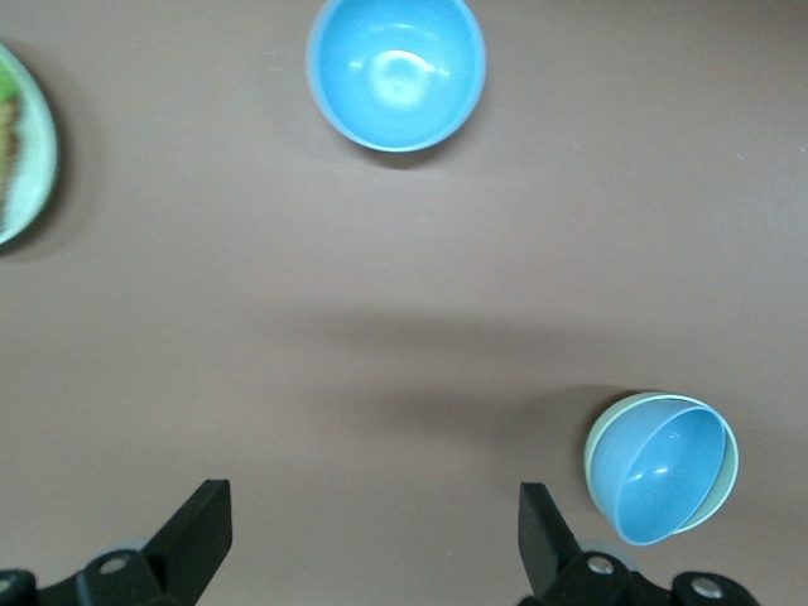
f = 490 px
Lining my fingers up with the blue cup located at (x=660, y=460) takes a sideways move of twenty-five centimetres to the right.
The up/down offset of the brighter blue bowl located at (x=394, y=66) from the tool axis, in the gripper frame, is twenty-five centimetres up.
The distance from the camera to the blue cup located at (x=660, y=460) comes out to forty-six centimetres.
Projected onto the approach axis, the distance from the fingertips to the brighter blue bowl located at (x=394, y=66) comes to twenty-eight centimetres.
